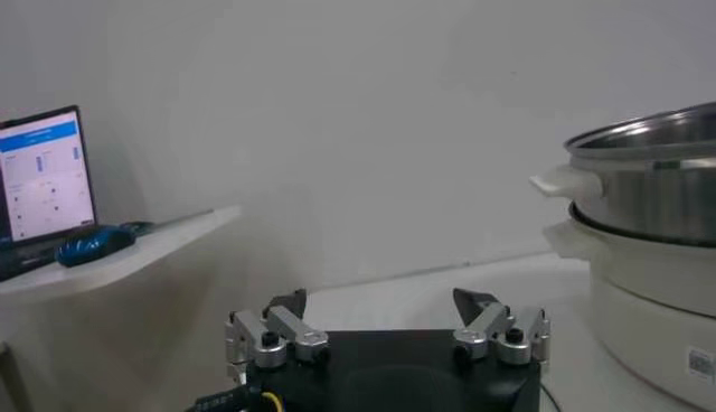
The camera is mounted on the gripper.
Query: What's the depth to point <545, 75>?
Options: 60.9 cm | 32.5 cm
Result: 60.9 cm
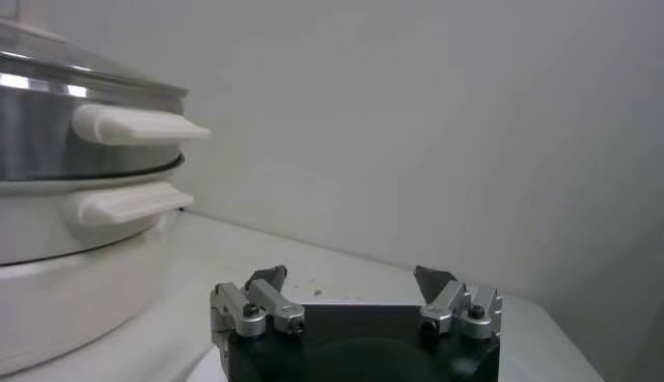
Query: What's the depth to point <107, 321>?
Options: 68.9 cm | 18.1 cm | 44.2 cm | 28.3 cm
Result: 28.3 cm
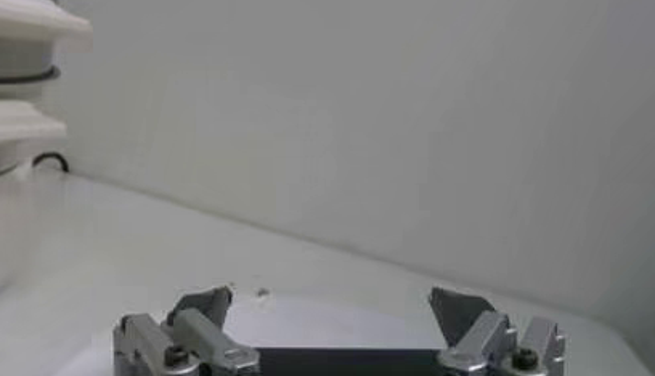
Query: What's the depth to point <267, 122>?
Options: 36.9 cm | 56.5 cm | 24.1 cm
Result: 56.5 cm
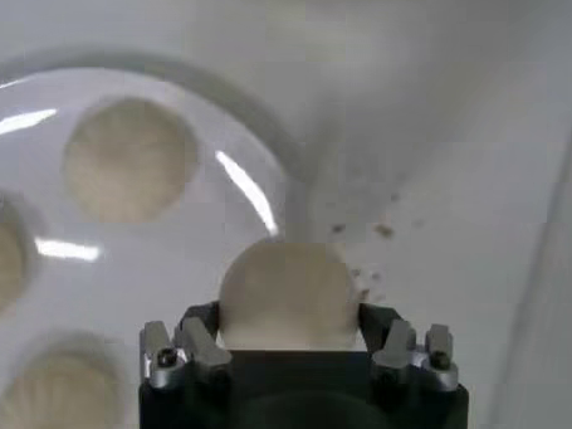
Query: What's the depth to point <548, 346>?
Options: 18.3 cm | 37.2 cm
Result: 37.2 cm
